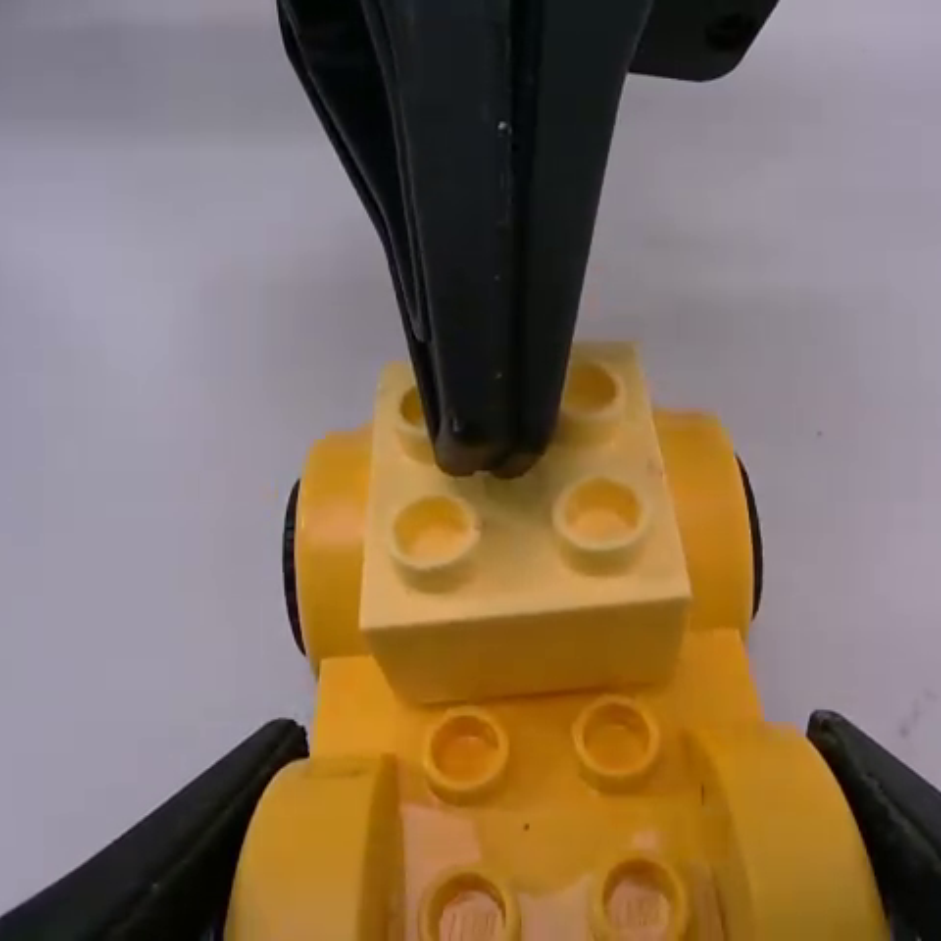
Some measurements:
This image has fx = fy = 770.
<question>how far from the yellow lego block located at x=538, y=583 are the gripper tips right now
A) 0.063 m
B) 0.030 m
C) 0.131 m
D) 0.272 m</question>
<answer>B) 0.030 m</answer>
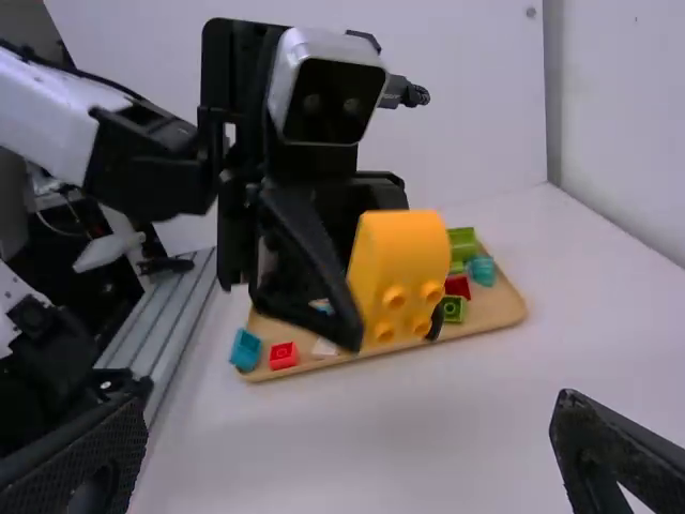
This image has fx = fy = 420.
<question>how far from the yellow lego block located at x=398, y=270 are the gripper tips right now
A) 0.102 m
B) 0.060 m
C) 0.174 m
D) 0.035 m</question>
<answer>B) 0.060 m</answer>
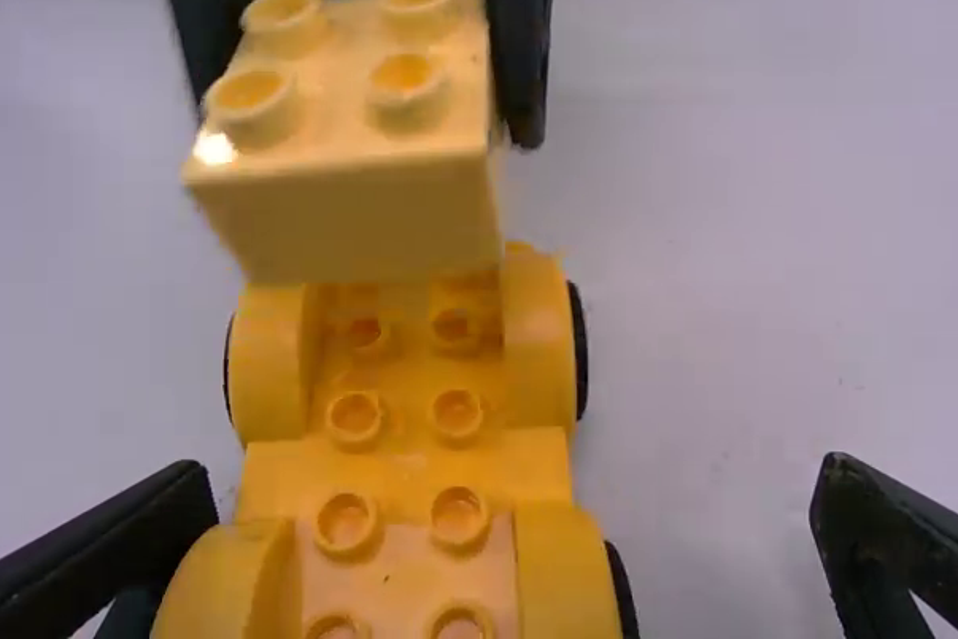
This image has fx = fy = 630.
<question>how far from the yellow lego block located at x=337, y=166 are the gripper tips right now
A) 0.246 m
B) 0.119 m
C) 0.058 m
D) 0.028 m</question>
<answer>C) 0.058 m</answer>
